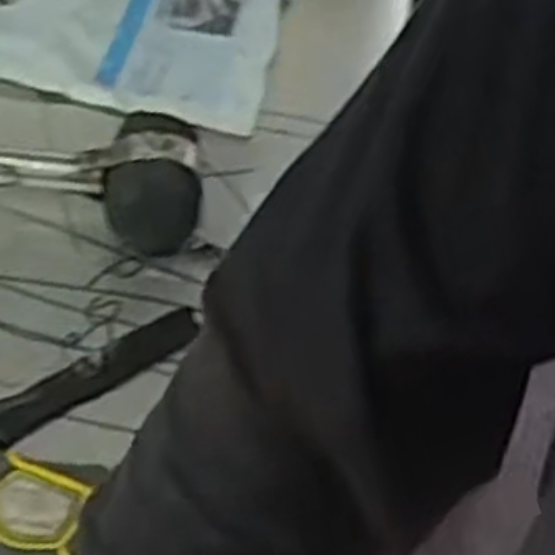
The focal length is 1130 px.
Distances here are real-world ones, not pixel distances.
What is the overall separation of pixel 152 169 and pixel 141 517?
1.052ft

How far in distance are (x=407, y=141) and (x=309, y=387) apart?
10.6 centimetres

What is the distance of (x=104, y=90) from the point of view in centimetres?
81.2

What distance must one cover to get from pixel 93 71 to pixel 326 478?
1.673 ft

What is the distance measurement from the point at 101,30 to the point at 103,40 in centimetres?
1.2

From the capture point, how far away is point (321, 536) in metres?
0.414

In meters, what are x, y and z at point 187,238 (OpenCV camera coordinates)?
(-0.057, -0.024, 0.716)

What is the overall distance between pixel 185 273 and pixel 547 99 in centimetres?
44.7

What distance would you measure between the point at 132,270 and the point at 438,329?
393 mm

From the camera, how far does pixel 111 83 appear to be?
81.7 centimetres

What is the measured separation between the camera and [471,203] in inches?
12.82

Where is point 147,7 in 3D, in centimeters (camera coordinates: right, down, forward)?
(-10.2, -20.9, 89.4)

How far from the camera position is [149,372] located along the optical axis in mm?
669

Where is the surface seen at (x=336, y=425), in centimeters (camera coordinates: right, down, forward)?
(2.1, 5.3, 40.2)

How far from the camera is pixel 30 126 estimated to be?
2.687ft

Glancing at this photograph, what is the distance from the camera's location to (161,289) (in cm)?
71.3

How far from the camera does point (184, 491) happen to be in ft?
1.332

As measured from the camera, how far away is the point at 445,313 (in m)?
0.351
